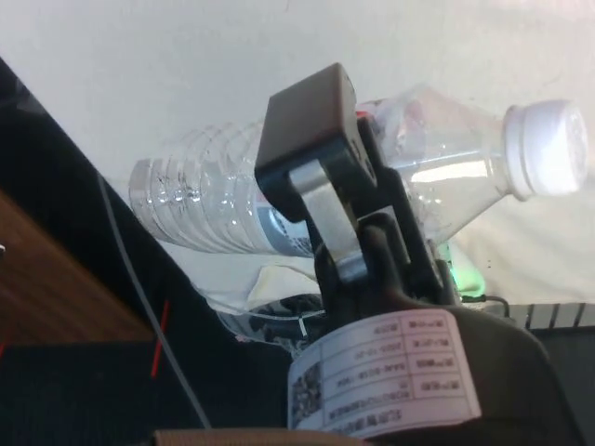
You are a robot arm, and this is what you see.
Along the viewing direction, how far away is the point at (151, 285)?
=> The camera is 1198 mm from the point at (151, 285).
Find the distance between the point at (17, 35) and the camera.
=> The point at (17, 35) sits about 543 mm away.
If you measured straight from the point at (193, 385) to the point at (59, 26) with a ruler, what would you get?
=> I'd say 819 mm.
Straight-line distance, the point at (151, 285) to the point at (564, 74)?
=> Roughly 903 mm.
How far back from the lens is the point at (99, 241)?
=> It's 1004 mm away.
